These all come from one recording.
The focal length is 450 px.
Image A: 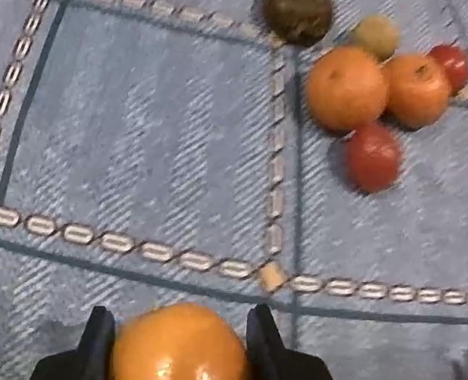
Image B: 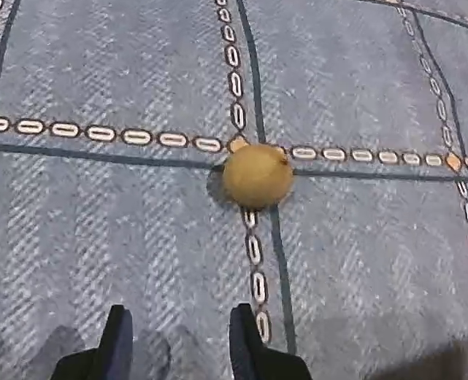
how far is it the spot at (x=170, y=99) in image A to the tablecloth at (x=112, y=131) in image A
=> 1.3 in
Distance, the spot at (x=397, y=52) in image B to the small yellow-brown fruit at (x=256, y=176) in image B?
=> 5.9 in
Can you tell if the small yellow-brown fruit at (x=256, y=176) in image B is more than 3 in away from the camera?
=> yes
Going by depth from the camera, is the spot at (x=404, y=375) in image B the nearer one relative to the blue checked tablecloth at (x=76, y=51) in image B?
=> yes
